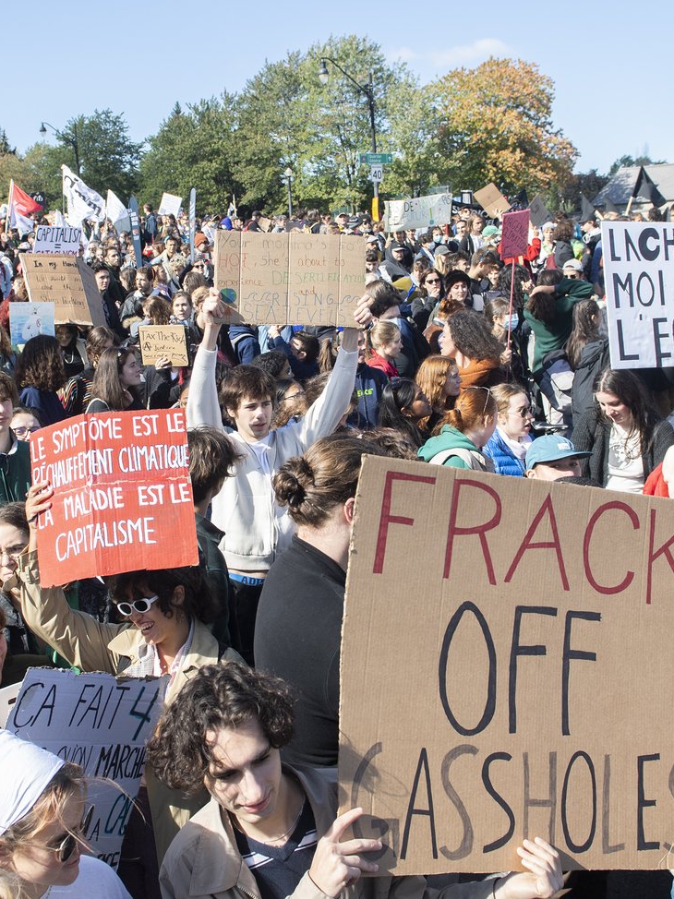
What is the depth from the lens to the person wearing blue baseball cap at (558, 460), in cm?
483.2
